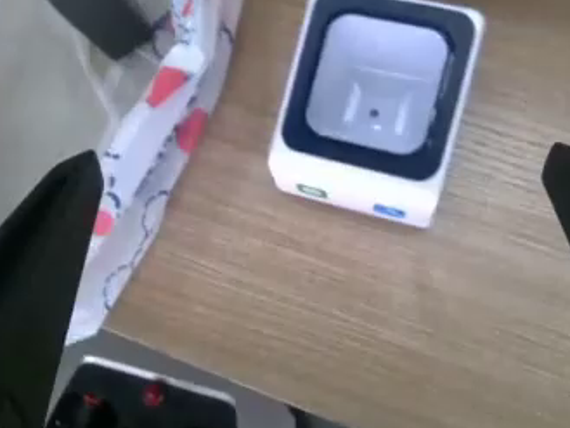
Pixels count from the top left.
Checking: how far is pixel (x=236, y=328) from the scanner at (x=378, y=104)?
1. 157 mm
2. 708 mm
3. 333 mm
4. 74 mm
1
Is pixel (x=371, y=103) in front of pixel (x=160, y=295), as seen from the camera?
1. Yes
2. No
1
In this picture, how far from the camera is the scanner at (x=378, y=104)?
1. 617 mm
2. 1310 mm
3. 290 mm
3
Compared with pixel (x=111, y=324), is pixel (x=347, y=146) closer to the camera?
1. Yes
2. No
1
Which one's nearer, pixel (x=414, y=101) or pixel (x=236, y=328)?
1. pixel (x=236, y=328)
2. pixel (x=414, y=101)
2
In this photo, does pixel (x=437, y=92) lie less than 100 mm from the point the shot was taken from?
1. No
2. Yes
1
